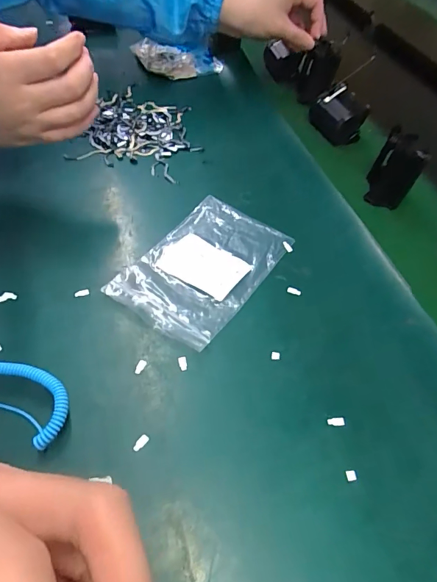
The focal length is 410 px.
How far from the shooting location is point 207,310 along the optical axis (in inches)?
12.97

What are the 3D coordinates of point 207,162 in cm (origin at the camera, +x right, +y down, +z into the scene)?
(-1.3, -14.8, 46.8)

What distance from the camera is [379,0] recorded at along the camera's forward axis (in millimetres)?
1380

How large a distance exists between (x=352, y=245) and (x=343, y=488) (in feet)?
0.709

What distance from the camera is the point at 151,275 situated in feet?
1.146

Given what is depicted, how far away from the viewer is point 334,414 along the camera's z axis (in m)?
0.286

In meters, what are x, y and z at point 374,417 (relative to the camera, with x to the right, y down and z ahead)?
(0.109, 0.089, 0.287)

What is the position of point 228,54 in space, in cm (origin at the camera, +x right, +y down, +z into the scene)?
(1.5, -35.1, 60.8)

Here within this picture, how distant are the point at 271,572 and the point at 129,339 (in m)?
0.175

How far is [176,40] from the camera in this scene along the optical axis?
552mm

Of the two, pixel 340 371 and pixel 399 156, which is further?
pixel 399 156

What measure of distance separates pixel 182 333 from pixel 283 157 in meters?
0.282

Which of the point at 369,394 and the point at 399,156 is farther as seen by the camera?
the point at 399,156

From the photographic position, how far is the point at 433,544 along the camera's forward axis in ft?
0.791

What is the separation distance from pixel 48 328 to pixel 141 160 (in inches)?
8.98

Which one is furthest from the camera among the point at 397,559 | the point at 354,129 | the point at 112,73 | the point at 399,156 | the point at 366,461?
the point at 112,73

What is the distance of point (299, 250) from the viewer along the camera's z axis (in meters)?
0.384

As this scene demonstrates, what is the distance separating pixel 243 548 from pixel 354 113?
0.466 m

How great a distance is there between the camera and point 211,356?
0.305 metres

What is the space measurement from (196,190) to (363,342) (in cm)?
22.6

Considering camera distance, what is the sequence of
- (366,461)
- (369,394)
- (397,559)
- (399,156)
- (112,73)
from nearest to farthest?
(397,559)
(366,461)
(369,394)
(399,156)
(112,73)

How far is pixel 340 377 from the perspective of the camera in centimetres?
30.6
